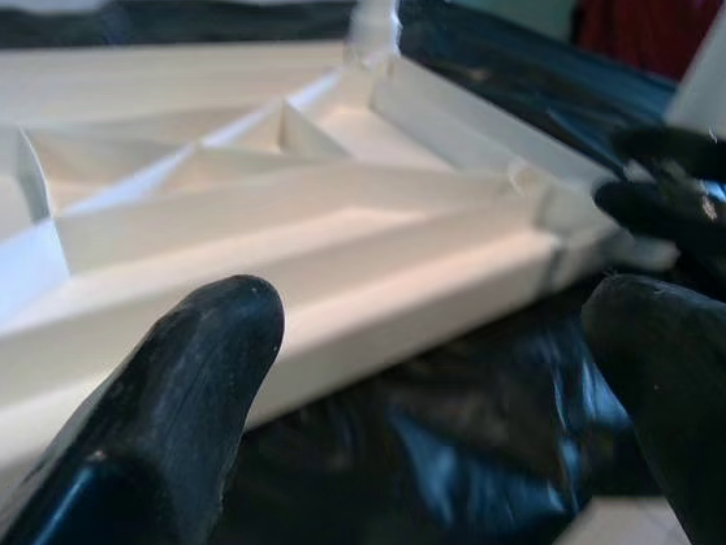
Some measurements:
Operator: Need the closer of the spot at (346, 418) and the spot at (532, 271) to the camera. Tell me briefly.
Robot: The spot at (346, 418), by the look of it.
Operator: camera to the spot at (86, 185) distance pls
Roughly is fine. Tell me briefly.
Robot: It's 29 cm away.
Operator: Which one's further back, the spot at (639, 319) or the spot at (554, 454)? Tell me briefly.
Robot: Probably the spot at (554, 454).
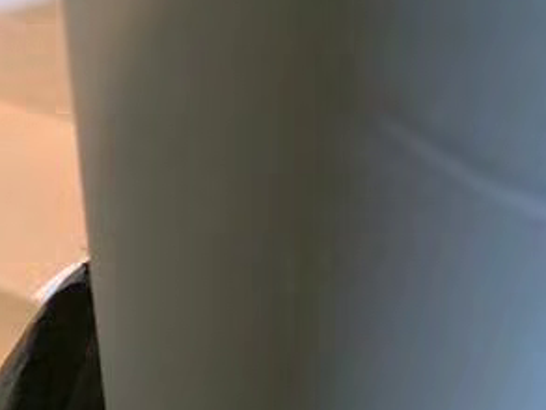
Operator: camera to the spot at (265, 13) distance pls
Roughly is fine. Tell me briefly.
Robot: It's 5 cm away.
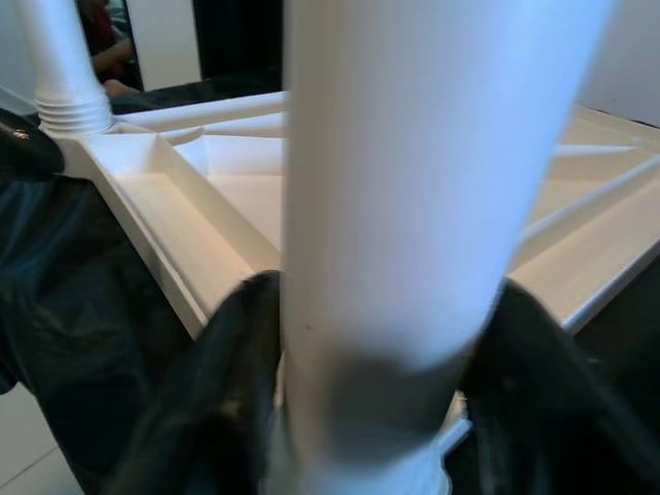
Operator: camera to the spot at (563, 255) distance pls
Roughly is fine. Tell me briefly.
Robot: It's 25 cm away.
